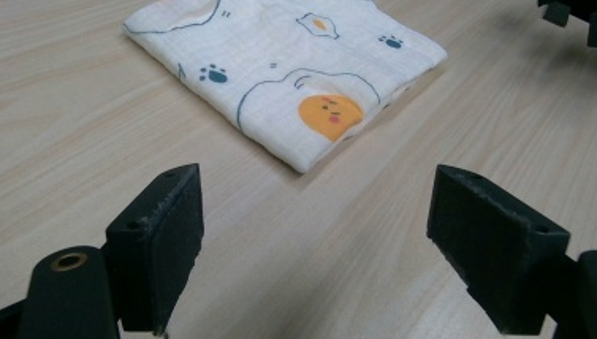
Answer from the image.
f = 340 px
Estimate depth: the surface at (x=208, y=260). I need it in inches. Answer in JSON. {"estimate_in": 5.3}
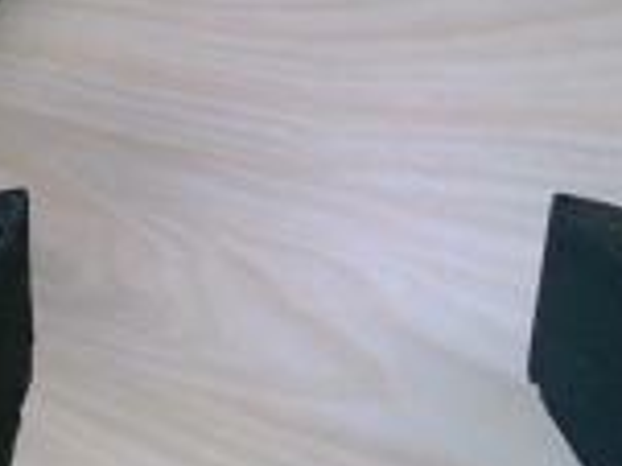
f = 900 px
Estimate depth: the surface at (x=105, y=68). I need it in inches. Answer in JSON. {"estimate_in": 13.9}
